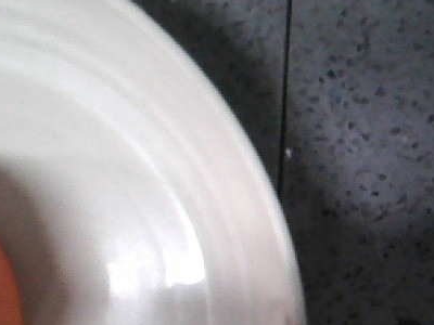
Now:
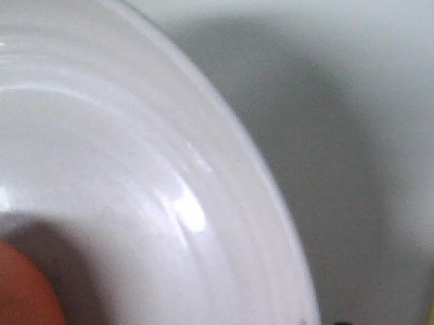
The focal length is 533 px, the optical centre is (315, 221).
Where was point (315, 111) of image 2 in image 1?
out of view
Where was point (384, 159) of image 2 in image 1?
out of view
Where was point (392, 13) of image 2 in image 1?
out of view
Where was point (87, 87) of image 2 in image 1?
out of view
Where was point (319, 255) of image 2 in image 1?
out of view
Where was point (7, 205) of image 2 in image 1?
out of view
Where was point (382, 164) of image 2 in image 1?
out of view
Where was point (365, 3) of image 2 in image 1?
out of view
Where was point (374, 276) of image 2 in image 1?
out of view
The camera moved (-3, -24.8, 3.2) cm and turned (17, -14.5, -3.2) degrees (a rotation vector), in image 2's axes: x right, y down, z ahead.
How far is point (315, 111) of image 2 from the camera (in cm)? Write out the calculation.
Same point in image 1: out of view, so can't triangulate
Estimated depth: about 19.7 cm
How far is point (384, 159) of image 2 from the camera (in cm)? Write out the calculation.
Same point in image 1: out of view, so can't triangulate
Estimated depth: about 18.4 cm
